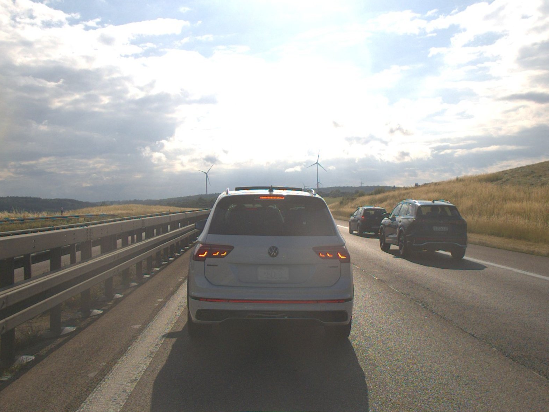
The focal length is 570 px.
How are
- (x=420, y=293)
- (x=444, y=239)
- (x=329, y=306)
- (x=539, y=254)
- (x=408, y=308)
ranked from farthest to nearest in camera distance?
(x=539, y=254) → (x=444, y=239) → (x=420, y=293) → (x=408, y=308) → (x=329, y=306)

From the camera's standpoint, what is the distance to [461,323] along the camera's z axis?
7.42 metres

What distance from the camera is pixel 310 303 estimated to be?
216 inches

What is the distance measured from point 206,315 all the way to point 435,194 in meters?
58.4

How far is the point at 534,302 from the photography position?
9104 mm

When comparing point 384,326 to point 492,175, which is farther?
point 492,175

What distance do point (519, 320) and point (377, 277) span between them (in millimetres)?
4292

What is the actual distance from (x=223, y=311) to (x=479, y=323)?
3.53 meters

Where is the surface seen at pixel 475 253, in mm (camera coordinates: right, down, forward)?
(6513, 1477, 18472)

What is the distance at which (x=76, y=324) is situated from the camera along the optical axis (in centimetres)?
771

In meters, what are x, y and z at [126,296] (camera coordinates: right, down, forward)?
(-2.58, 1.51, 9.79)

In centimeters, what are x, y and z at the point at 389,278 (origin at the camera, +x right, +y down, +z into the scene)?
(240, 143, 1183)

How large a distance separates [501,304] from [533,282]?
3218 mm

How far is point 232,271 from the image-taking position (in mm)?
5574

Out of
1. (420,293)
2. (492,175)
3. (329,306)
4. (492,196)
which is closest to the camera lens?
(329,306)

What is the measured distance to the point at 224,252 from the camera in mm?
5571

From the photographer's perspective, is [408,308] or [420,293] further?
[420,293]

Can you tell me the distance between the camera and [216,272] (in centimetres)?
558

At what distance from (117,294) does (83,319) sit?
5.39 ft

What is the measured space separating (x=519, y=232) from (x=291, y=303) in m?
24.7

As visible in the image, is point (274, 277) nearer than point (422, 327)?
Yes

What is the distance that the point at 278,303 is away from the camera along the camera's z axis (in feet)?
18.0

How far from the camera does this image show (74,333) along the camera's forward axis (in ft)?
22.9
